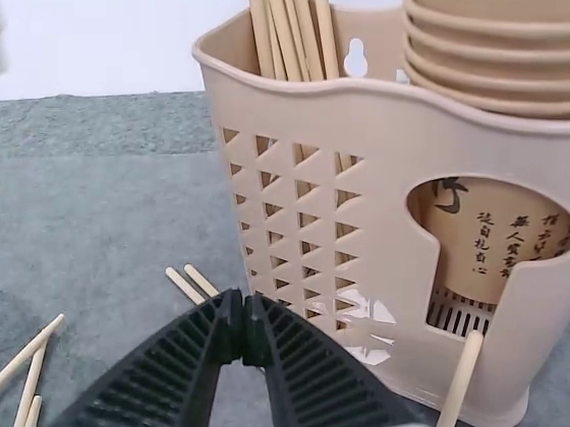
Q: How far away does the basket located at (290,202) sit from the point where this was shot? Give it in mm. A rough figure will do. Leave out the unit.
A: 171
Q: what is distance of pixel (88,184) to the camera
Give it in mm. A rough figure will do. Leave out the unit.
A: 380
Q: Would you say pixel (96,243) sits under 720 mm away from the camera? (yes/no)
A: Yes
Q: Report the depth difference of pixel (418,291) with respect to pixel (500,151). Give it in mm. A rough figure will do. Leave out the unit.
A: 51
Q: Estimate how far from the lens pixel (556,118) is. Give it in mm. A rough figure will do. Leave out the unit.
A: 111
Q: Can you see whether pixel (493,366) or pixel (166,75) is farther from the camera?
A: pixel (166,75)
